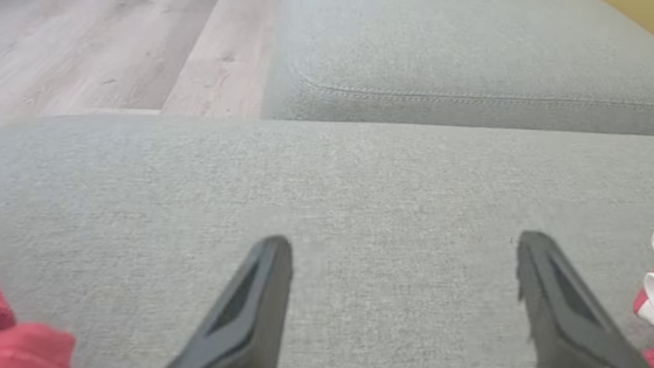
<question>Estimate the distance from the camera to the spot at pixel (226, 51). Report lengths in centimeters. Round it. Return JSON.</question>
<answer>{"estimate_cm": 162}</answer>
<question>Tell me how far into the scene the spot at pixel (177, 159) sits, measured from the camera. Report lengths in centimeters. Round it. Return JSON.</question>
<answer>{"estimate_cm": 39}</answer>
<question>Looking at this photo, what's the depth of the spot at pixel (551, 285) (centimeters)? Round it. Return JSON.</question>
<answer>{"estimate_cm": 9}</answer>
<question>What depth would a depth sensor at the camera report for the spot at pixel (605, 15) (centimeters)? Round it. Return JSON.</question>
<answer>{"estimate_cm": 82}</answer>
<question>Work out how far the spot at pixel (421, 358) is from the spot at pixel (226, 51). Report lengths in centimeters. Round it. Return JSON.</question>
<answer>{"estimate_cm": 148}</answer>
<question>closest to cam between the spot at pixel (646, 7) and the spot at pixel (162, 323)? Return JSON.</question>
<answer>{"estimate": "spot at pixel (162, 323)"}</answer>
<question>Is the gap between the camera and the spot at pixel (421, 358) smaller than 10 centimetres? Return JSON.</question>
<answer>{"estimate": false}</answer>
